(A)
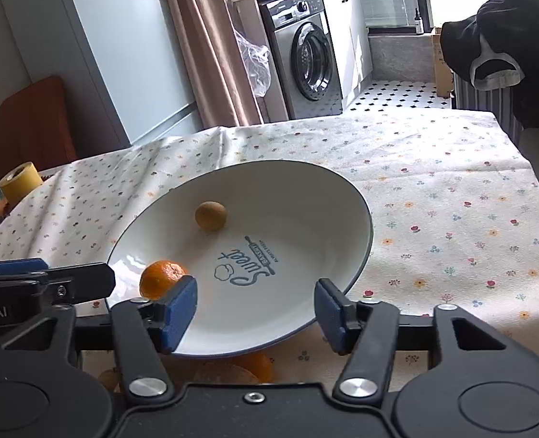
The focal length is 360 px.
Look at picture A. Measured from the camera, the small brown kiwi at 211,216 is 32 centimetres away.
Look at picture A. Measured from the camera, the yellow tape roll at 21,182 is 51 centimetres away.
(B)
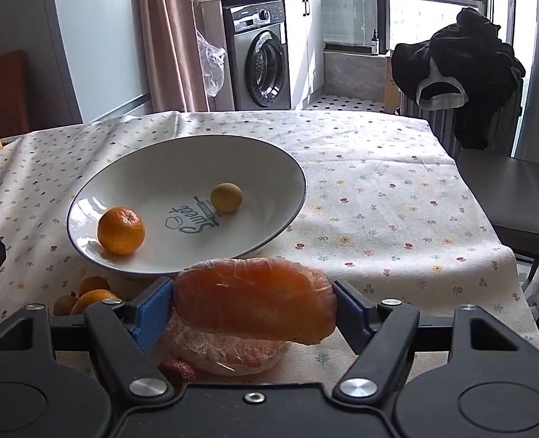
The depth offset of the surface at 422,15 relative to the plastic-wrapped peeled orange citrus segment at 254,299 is 209 centimetres.
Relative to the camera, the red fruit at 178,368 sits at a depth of 18 centimetres.
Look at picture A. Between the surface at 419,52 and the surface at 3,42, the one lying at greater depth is the surface at 419,52.
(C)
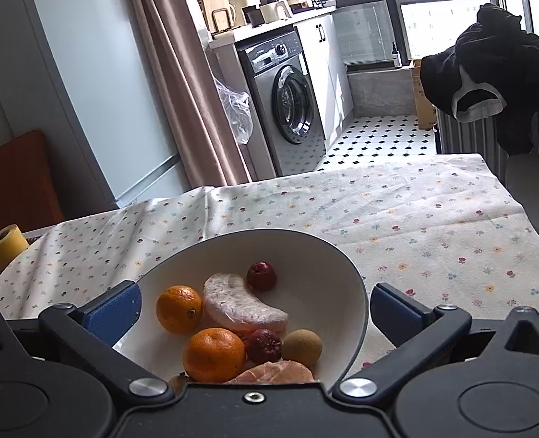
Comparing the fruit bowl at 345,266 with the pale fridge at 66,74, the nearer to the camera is the fruit bowl.
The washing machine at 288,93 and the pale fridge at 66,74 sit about 123 centimetres from each other.
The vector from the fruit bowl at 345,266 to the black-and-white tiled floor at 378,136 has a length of 226 centimetres.
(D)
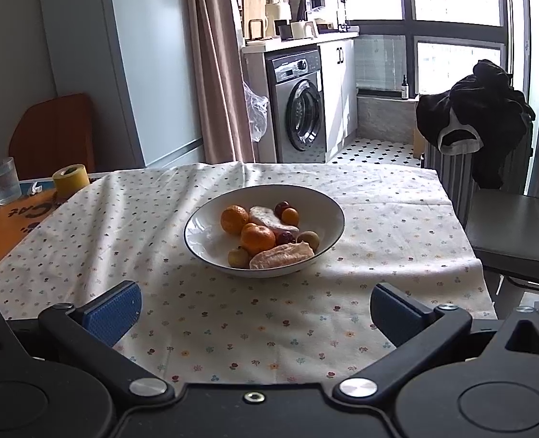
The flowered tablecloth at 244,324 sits 36 centimetres from the camera.
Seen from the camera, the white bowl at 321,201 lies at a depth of 50 centimetres.
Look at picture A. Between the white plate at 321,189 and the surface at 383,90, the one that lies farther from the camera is the surface at 383,90.
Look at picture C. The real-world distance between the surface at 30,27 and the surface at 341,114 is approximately 213 centimetres.
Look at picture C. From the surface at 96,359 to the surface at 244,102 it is 154 centimetres.
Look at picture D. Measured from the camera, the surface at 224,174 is 70 centimetres away.
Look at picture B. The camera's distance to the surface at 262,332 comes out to 13 centimetres.
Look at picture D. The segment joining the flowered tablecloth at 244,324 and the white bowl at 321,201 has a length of 22 centimetres.
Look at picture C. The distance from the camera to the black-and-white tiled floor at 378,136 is 233 centimetres.
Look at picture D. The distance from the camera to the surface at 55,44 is 118 centimetres.
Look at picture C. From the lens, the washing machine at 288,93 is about 184 centimetres away.
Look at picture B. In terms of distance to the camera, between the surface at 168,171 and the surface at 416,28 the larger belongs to the surface at 416,28.
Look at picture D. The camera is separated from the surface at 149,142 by 124 centimetres.
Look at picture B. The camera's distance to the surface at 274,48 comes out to 190 centimetres.
